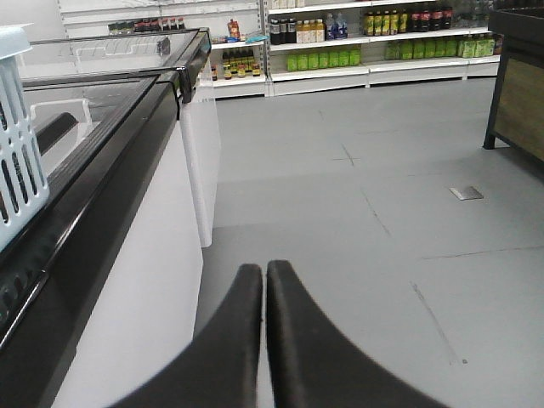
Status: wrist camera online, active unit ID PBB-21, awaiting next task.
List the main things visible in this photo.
Shelves of bottles, pale plastic basket, black-rimmed white case, dark stand, grey floor, gripper
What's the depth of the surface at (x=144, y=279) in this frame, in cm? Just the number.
59.0
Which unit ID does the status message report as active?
PBB-21
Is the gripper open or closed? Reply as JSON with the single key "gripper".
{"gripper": "closed"}
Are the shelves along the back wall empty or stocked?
The back shelves are stocked with goods.
